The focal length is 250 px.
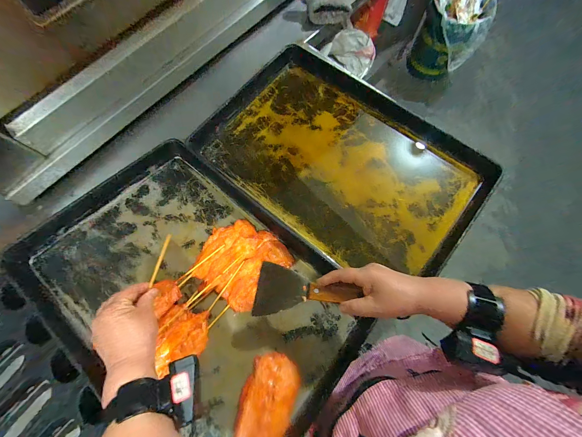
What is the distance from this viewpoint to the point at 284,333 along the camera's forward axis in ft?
1.55

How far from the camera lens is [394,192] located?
57.4 cm

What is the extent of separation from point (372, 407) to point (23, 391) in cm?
65.9

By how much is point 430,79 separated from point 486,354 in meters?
1.68

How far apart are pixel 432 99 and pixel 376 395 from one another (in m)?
1.75

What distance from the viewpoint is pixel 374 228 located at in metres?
0.55

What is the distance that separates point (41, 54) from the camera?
19.31 inches

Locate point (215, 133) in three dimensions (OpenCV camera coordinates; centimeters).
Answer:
(-19.1, -21.6, 62.6)

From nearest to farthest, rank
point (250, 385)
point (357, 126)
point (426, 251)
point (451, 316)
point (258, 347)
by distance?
point (451, 316) < point (250, 385) < point (258, 347) < point (426, 251) < point (357, 126)

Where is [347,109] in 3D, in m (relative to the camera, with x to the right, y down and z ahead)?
(0.144, -0.279, 0.633)

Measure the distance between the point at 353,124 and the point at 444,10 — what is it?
43.49 inches

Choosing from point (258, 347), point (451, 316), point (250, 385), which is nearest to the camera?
point (451, 316)

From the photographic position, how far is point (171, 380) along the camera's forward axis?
11.78 inches

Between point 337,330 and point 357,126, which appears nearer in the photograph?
point 337,330

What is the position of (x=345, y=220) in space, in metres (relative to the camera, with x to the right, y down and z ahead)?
(0.124, 0.006, 0.560)

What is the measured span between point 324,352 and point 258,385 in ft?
0.43

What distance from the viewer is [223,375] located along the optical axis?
448 mm

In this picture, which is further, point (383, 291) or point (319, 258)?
point (319, 258)

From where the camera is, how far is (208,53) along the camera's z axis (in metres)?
0.74

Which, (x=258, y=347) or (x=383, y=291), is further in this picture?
(x=258, y=347)

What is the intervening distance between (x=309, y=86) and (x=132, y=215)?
1.779 feet

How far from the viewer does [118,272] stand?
1.657ft

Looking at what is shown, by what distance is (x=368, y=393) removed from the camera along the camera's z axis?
13.99 inches
